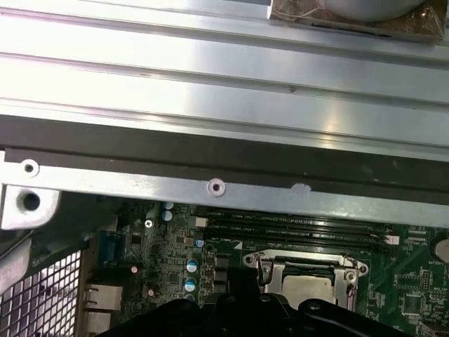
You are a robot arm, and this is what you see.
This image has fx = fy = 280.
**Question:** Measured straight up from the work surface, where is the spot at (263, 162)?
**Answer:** Roughly 177 mm.

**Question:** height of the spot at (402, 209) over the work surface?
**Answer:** Roughly 177 mm.

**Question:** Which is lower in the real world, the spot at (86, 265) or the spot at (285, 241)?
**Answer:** The spot at (285, 241).

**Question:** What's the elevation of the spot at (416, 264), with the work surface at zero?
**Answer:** Roughly 30 mm.

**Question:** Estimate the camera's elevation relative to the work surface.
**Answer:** Roughly 251 mm.

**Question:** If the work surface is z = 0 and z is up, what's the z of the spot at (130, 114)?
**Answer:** Roughly 0 mm.

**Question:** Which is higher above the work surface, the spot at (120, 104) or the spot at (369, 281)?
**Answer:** The spot at (369, 281).

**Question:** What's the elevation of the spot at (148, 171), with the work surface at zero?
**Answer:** Roughly 176 mm.

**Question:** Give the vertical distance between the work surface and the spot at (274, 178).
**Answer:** Roughly 177 mm.

